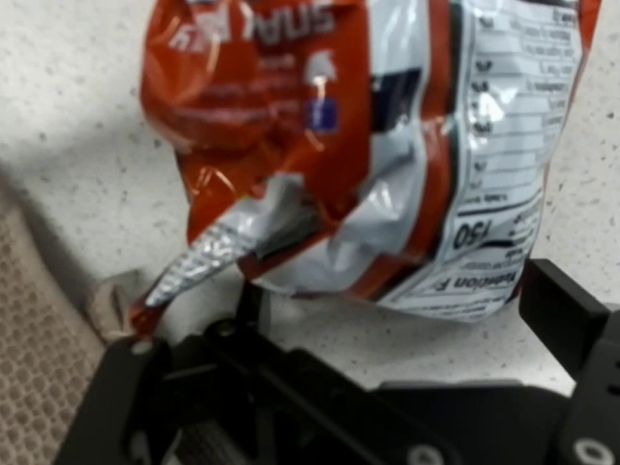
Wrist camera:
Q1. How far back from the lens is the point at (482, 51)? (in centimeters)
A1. 8.8 cm.

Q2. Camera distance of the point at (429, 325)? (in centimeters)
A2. 17.1 cm.

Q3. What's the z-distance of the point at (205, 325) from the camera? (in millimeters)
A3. 170 mm.

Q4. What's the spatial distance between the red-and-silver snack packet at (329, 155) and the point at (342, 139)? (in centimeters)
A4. 0.4 cm.

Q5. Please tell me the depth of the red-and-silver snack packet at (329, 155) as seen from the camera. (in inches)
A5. 3.5 in.

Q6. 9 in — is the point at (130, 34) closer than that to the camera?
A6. Yes.

